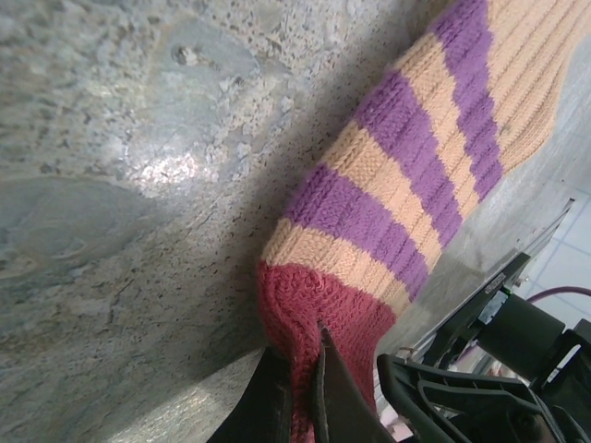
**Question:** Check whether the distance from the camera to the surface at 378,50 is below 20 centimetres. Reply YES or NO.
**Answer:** YES

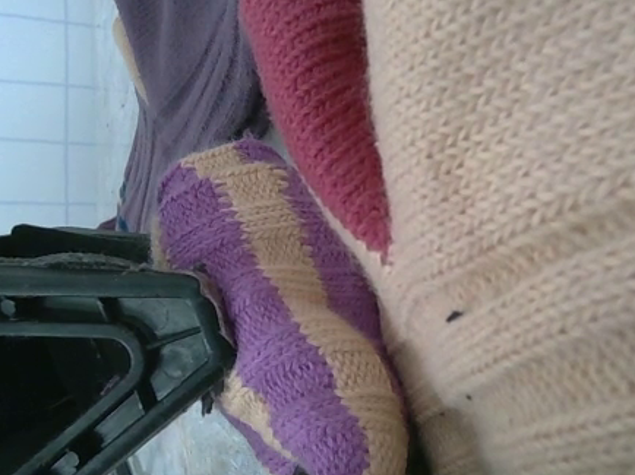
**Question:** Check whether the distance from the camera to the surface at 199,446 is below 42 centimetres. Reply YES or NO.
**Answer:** YES

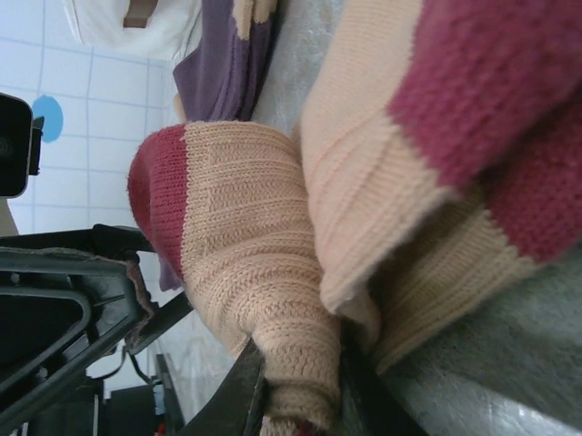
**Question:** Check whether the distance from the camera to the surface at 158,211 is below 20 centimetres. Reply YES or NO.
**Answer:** YES

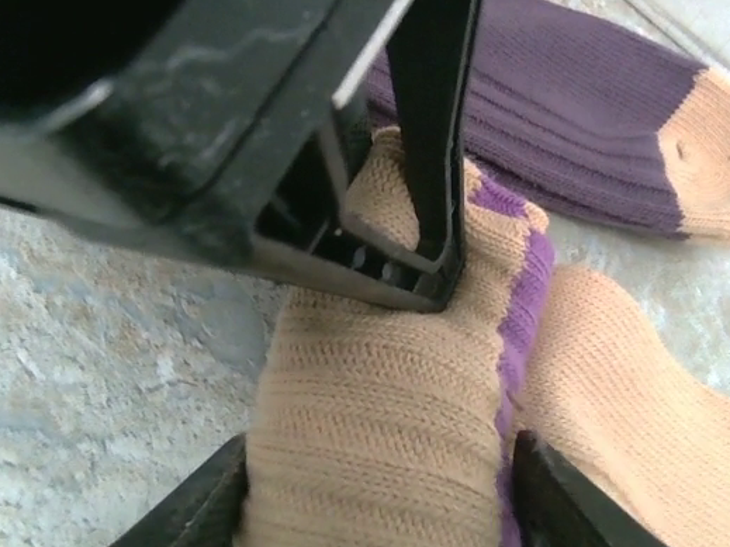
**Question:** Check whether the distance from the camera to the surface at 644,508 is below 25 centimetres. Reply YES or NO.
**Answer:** YES

